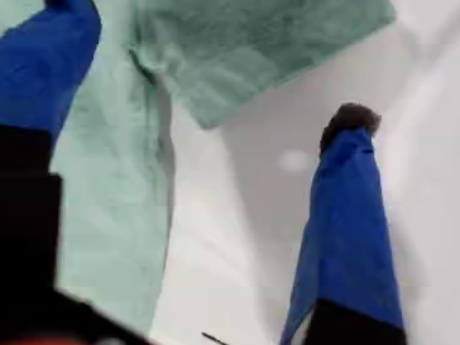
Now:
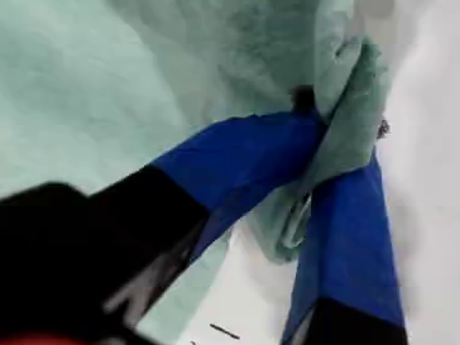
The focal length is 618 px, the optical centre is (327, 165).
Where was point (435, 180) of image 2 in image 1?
[418, 173]
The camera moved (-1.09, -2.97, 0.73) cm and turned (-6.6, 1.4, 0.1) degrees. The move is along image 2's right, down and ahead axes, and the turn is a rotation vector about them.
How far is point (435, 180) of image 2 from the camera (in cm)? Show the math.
Same point in image 1: (418, 173)
Lens distortion: small
With the camera's turn undone = (418, 173) rotated by (6.6, -1.4, -0.1) degrees = (403, 102)
Shift in y = 102 - 180 = -78 px
Pixels from centre = 102 - 165 = -63 px
Depth = (focal length × move down - pixels from centre × move ahead) / shift = (618 × (-2.97) - (-63) × 0.73) / (-78) = (-1835.46 - (-45.99)) / (-78) = -1789.47 / (-78) = 22.9 cm
